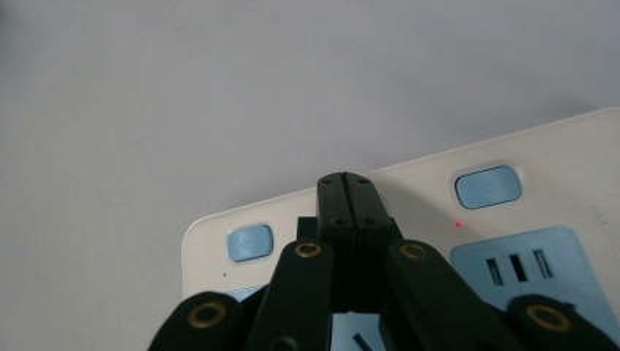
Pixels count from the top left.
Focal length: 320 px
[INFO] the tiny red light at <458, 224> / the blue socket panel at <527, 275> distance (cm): 2
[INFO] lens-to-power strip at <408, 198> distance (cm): 10
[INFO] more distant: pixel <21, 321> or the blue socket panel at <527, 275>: pixel <21, 321>
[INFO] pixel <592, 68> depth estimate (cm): 12
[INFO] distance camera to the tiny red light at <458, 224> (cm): 10
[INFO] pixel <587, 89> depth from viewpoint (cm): 12
